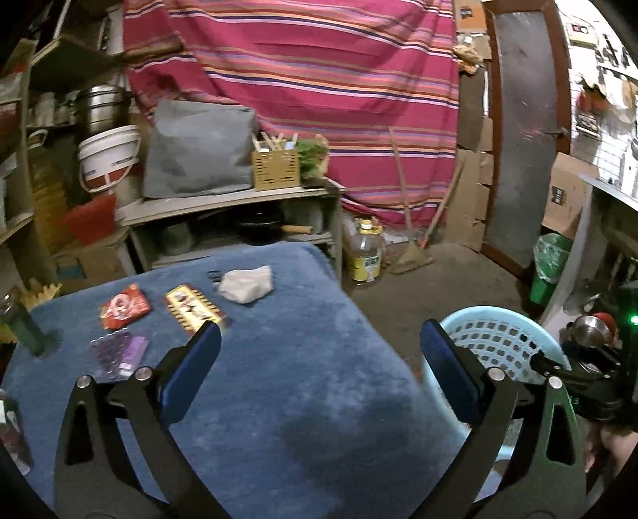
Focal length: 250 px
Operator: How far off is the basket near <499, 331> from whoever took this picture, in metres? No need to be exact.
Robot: 0.32 metres from the camera.
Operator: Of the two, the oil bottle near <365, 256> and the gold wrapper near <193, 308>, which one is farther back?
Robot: My answer is the oil bottle.
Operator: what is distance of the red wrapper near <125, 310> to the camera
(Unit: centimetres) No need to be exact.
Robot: It's 30 centimetres away.
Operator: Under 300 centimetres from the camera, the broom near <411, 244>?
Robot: yep
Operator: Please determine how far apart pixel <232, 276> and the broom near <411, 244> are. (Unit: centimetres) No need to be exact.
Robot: 123 centimetres or so.
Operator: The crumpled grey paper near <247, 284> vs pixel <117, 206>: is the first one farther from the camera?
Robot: nope
